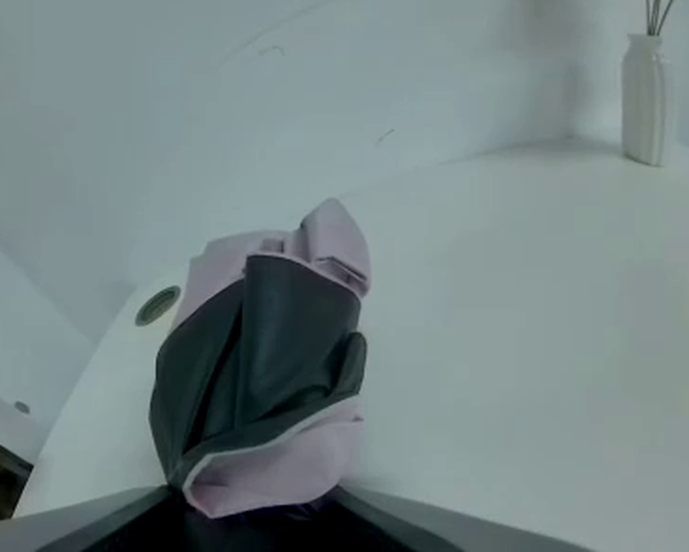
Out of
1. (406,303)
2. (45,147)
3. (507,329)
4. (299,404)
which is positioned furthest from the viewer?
(45,147)

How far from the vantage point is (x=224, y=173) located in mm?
304

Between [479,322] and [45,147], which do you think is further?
[45,147]

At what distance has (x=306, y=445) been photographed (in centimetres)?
7.6

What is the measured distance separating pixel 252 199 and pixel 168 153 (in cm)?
11.0

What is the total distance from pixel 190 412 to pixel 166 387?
15mm

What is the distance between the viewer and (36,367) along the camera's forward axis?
10.08 inches

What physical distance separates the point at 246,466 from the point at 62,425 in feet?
0.764

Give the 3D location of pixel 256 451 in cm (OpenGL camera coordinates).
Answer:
(-2.3, -4.9, -6.7)

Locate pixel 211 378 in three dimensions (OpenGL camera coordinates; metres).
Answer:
(-0.041, -0.032, -0.079)

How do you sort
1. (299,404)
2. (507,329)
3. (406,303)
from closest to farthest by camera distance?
(299,404) → (507,329) → (406,303)

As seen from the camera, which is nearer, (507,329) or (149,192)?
(507,329)

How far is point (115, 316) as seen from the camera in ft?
1.199

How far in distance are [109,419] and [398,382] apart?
0.199m

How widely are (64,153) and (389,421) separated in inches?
16.92

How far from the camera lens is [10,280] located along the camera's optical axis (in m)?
0.256

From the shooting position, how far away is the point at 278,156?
307mm

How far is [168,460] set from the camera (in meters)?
0.066

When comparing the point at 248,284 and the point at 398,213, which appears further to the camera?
the point at 398,213

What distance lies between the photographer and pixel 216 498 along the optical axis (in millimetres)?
62

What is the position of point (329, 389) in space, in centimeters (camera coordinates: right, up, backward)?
(-0.4, -3.6, -8.8)

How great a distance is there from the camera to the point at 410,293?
177 mm
